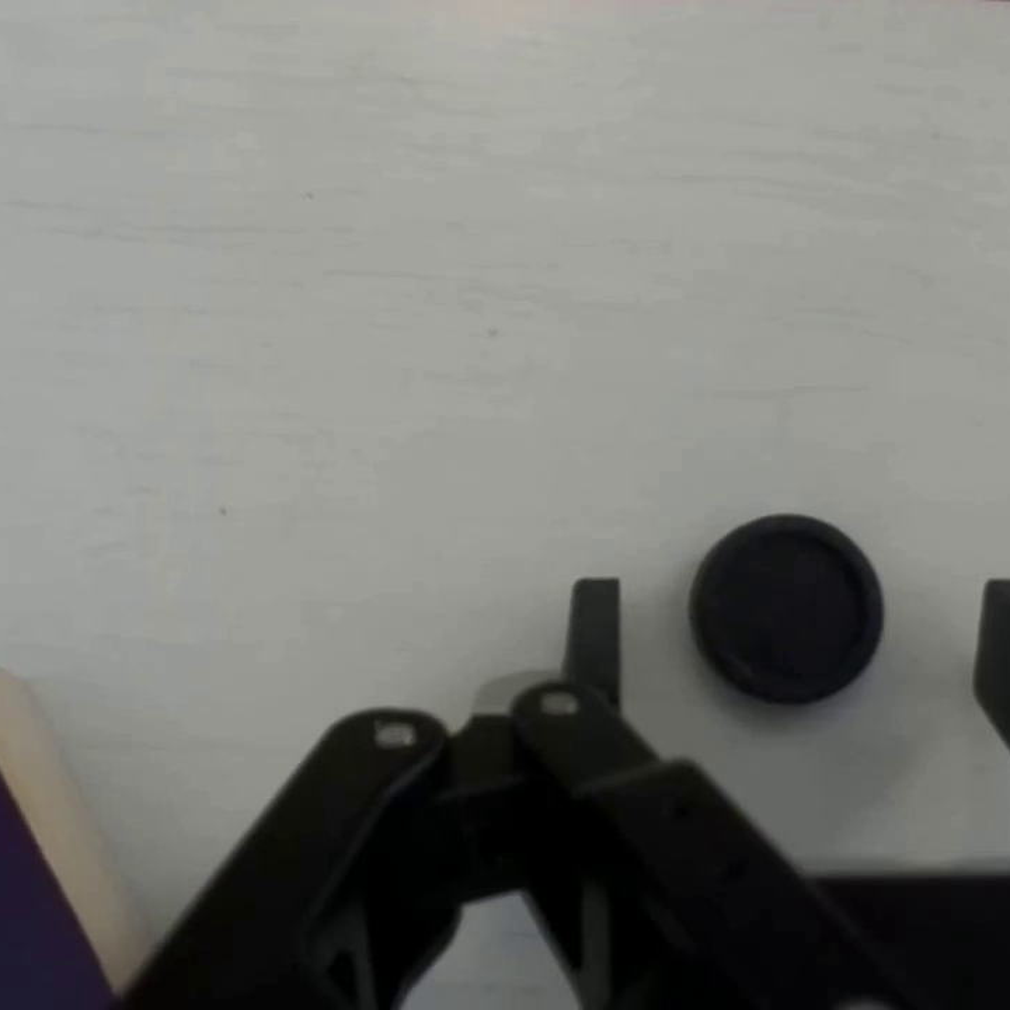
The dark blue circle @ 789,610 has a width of 3.2cm.
